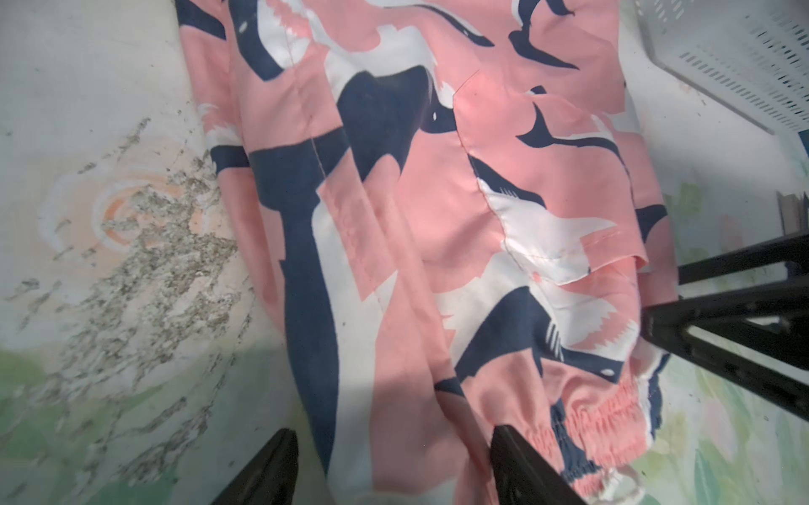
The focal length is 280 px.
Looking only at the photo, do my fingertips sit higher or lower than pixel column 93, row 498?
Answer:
higher
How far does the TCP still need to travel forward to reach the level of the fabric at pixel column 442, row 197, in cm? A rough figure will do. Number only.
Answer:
8
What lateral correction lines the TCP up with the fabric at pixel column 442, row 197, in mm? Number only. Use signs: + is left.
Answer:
-23
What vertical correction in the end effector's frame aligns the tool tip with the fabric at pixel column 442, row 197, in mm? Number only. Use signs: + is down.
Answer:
-52
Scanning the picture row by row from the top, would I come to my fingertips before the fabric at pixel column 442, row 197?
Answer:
no
